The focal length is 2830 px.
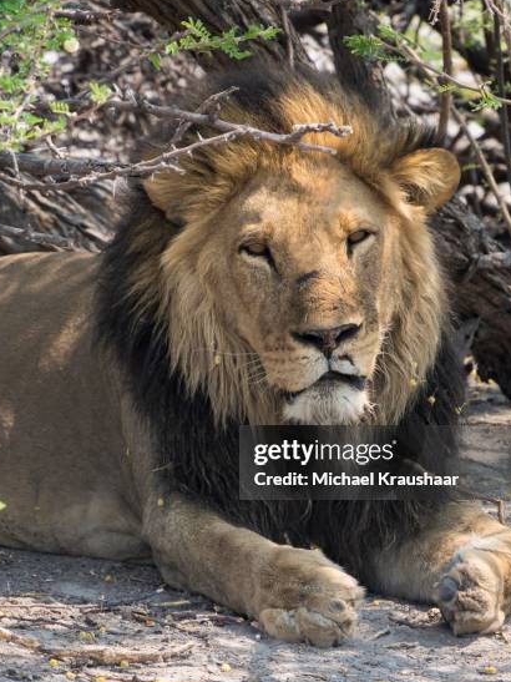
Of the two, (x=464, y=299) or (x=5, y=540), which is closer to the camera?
(x=5, y=540)

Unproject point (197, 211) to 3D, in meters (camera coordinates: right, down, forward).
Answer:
(-0.17, -0.38, 8.41)

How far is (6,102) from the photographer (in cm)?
630

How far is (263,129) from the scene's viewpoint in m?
8.36

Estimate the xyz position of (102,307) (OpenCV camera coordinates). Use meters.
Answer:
(-0.48, -0.11, 8.87)

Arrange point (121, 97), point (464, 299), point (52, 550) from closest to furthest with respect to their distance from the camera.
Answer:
point (121, 97) → point (52, 550) → point (464, 299)

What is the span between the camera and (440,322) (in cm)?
865

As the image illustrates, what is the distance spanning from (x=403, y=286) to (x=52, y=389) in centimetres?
192

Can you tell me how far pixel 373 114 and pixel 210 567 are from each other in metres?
1.51

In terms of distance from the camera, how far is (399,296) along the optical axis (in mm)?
8381

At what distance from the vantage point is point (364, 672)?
279 inches

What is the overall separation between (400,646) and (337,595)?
9.7 inches

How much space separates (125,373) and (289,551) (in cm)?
128

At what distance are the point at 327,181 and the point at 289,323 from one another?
673 millimetres

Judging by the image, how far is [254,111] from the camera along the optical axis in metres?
8.42

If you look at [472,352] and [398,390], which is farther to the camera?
[472,352]

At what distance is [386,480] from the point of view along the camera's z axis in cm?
868

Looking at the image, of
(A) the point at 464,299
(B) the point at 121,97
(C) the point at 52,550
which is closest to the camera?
(B) the point at 121,97

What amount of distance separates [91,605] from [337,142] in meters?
1.54

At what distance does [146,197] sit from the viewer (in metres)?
8.64

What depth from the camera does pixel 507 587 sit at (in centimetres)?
790

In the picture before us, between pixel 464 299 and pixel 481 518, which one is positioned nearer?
pixel 481 518

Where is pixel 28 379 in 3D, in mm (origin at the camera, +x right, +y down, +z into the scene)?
(-806, 137, 10035)
